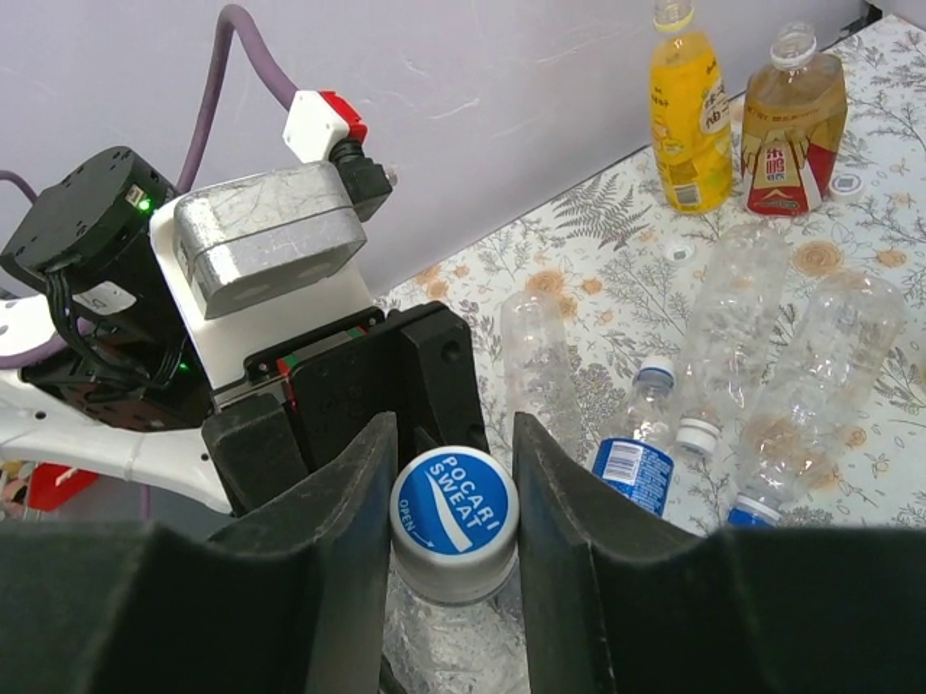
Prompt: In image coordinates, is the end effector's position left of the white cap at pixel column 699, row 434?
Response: Yes

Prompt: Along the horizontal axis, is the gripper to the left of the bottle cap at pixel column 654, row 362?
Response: Yes

